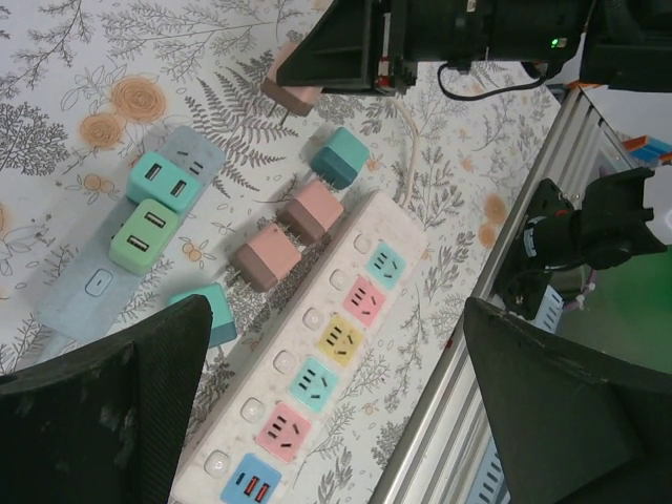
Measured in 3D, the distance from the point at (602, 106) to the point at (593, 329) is 0.369 metres.
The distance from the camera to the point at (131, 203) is 0.292 metres.
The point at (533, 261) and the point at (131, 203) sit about 0.452 metres from each other.
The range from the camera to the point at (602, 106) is 0.667 metres.
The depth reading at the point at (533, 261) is 0.508 metres.
